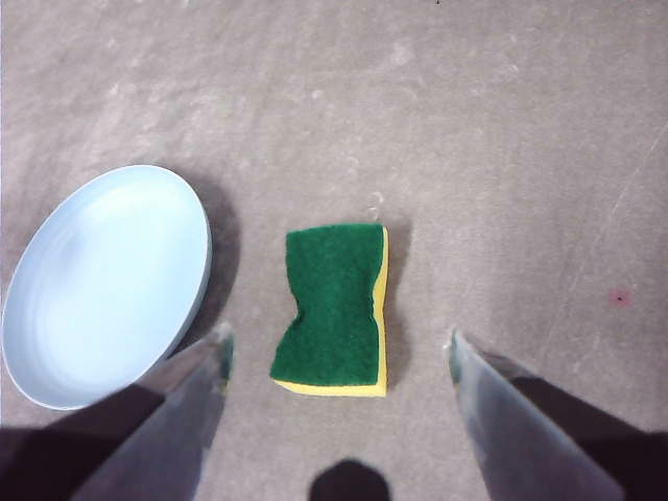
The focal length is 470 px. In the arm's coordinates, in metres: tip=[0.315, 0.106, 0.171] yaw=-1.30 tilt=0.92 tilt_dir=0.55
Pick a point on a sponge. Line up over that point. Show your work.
Sponge: at (330, 352)
Spot straight below the gripper: (433, 426)
Gap right in the image ≈ -0.048 m
Gap up in the image ≈ 0.035 m
Image right, in the arm's axes = (cos(yaw), sin(yaw)) = (cos(-1.30), sin(-1.30)) = (0.267, -0.964)
Image up, in the arm's axes = (-sin(yaw), cos(yaw)) = (0.964, 0.267)
Move = gap right · image right + gap up · image up = -0.048 · (0.267, -0.964) + 0.035 · (0.964, 0.267) = (0.021, 0.056) m
New position = tip + move = (0.315, 0.106) + (0.021, 0.056) = (0.336, 0.162) m
Distance to move = √(0.021² + 0.056²) = 0.060 m
Lined up to begin with (within 0.02 m)? 0.060 ≥ 0.02, so no
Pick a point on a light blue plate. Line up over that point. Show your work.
Light blue plate: at (108, 286)
Spot straight below the gripper: (433, 426)
Gap right in the image ≈ -0.261 m
Gap up in the image ≈ 0.119 m
Image right, in the arm's axes = (cos(yaw), sin(yaw)) = (cos(-1.30), sin(-1.30)) = (0.267, -0.964)
Image up, in the arm's axes = (-sin(yaw), cos(yaw)) = (0.964, 0.267)
Move = gap right · image right + gap up · image up = -0.261 · (0.267, -0.964) + 0.119 · (0.964, 0.267) = (0.045, 0.283) m
New position = tip + move = (0.315, 0.106) + (0.045, 0.283) = (0.360, 0.389) m
Distance to move = √(0.045² + 0.283²) = 0.287 m
Lined up to begin with (within 0.02 m)? 0.287 ≥ 0.02, so no
